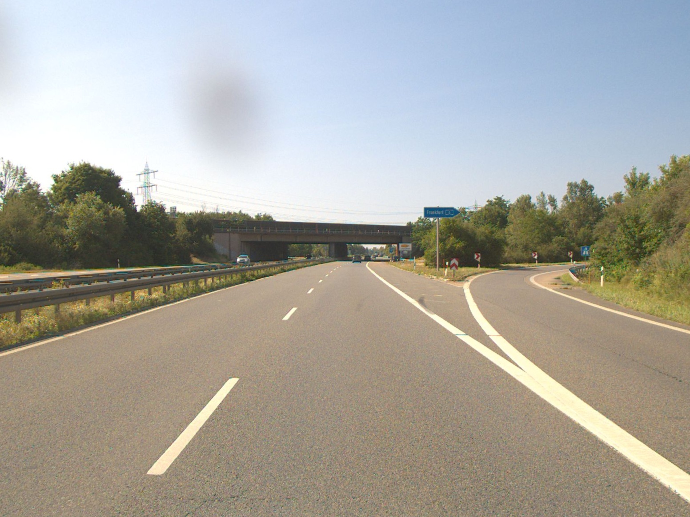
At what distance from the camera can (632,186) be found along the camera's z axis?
180 feet

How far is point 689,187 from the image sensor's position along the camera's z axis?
31514 millimetres

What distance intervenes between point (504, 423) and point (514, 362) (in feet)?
12.9

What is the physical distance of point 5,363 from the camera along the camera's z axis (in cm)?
992

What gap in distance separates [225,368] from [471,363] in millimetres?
3476

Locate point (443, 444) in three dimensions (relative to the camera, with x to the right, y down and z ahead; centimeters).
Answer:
(82, 148, 598)

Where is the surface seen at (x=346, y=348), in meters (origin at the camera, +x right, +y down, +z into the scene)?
(0.02, 1.41, 11.76)

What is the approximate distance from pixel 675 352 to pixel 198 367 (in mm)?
7734

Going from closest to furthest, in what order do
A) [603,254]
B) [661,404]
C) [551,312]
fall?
[661,404]
[551,312]
[603,254]

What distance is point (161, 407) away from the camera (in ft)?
23.6

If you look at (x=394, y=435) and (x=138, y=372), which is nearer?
(x=394, y=435)

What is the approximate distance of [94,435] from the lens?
6.10 m

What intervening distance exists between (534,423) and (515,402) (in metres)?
0.87

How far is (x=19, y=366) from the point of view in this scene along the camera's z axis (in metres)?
9.68

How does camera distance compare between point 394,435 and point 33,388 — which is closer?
point 394,435

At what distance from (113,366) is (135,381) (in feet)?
3.93

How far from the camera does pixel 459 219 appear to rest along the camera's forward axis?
78154mm

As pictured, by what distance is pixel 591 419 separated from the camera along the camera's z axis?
22.3ft

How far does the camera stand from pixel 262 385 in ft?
27.9

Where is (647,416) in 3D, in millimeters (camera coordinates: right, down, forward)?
(2922, 1462, 6907)

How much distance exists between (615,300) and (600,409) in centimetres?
2022

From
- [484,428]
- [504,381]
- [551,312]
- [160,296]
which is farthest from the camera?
[160,296]

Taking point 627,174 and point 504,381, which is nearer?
point 504,381
